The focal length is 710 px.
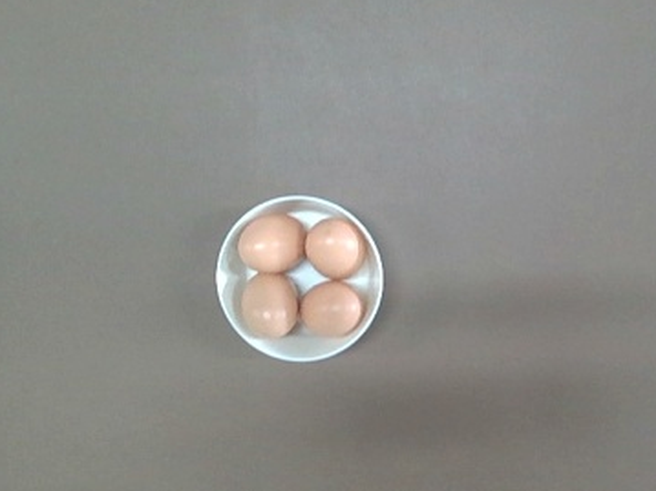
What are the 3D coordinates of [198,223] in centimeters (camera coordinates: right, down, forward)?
(-9.8, -1.6, 56.2)

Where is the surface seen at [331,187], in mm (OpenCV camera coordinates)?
(4, -44, 546)

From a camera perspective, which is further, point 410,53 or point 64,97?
point 64,97

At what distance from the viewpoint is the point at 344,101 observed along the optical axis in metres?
0.538

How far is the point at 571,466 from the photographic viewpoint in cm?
54.0

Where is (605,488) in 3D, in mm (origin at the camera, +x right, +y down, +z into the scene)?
(223, 196, 537)

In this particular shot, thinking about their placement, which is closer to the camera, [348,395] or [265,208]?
[265,208]

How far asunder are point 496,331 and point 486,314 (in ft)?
0.049

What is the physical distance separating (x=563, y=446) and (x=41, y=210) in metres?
0.449

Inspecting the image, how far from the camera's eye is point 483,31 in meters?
0.520

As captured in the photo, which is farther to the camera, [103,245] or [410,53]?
[103,245]

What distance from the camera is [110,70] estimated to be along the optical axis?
0.560m

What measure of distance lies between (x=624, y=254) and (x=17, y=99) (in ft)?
1.566

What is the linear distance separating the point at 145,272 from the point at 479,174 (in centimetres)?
27.0

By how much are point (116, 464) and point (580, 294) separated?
0.396 m

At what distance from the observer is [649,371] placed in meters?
0.525

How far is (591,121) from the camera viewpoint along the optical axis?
20.25 inches

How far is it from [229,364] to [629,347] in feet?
1.034

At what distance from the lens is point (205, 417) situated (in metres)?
0.576

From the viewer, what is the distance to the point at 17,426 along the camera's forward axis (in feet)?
1.962

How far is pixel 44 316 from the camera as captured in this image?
1.923 ft
